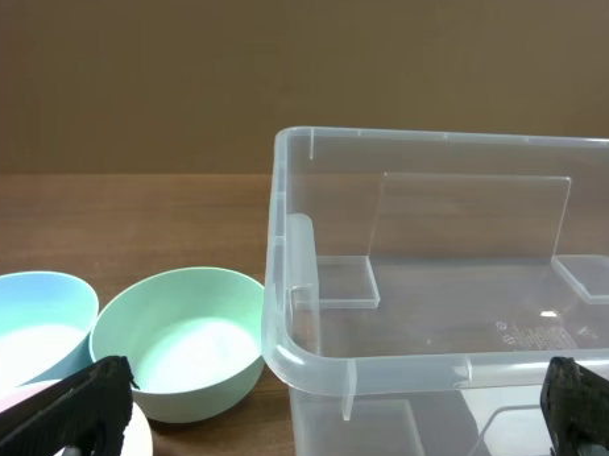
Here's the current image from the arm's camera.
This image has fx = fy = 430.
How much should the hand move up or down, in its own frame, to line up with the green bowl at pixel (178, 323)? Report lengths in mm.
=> down: 145
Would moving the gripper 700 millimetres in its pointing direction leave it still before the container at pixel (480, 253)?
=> No.
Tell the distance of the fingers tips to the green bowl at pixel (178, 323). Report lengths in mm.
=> 276
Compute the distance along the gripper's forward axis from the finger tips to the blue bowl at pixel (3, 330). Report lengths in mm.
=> 177
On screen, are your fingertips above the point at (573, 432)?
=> Yes.
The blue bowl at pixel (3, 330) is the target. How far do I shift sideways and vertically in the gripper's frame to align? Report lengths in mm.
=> left: 250, down: 135
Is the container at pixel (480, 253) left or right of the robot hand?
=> right
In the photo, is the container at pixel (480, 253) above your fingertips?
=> Yes.
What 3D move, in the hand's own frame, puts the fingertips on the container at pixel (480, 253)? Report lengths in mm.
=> right: 144, down: 146, forward: 312
